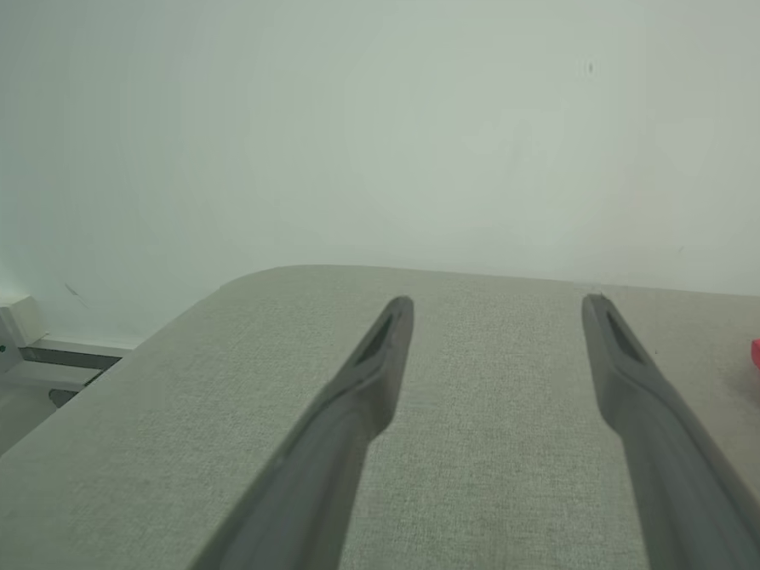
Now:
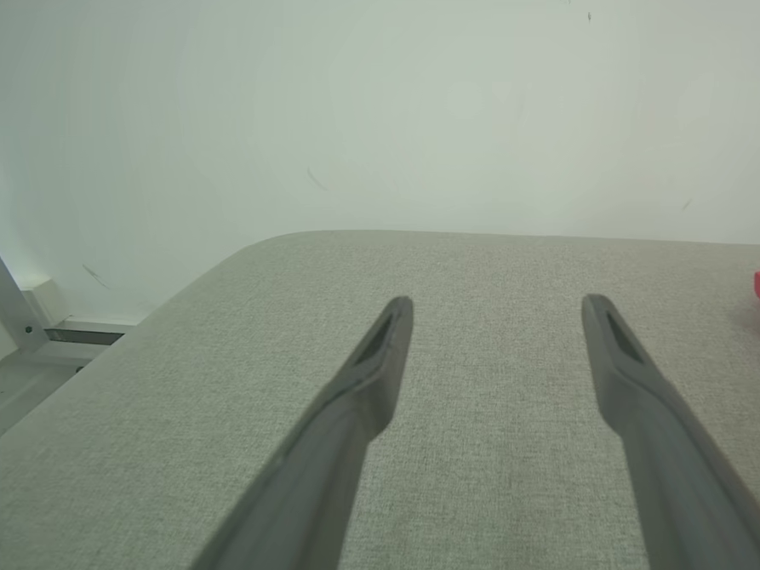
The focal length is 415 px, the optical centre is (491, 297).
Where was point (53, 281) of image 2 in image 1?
[32, 298]
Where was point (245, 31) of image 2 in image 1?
[249, 62]
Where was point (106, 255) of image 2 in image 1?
[89, 275]
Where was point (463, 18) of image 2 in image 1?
[467, 62]
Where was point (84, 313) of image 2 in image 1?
[62, 332]
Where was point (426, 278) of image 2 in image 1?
[420, 326]
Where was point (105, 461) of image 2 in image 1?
[74, 524]
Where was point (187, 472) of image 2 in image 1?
[162, 542]
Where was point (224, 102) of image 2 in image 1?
[222, 130]
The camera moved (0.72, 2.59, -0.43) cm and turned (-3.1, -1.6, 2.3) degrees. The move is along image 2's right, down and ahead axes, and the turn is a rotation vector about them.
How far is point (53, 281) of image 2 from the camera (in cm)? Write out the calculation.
Same point in image 1: (32, 298)
Lens distortion: too large to triangulate
Estimated depth: about 74.6 cm
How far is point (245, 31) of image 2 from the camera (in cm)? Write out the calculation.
Same point in image 1: (249, 62)
Lens distortion: too large to triangulate
Estimated depth: about 55.9 cm
